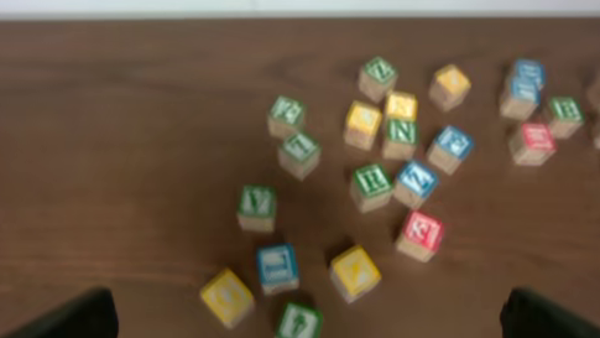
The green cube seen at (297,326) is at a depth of 0.312 meters.
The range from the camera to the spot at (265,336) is 0.336 meters.
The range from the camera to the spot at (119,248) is 0.371 meters.
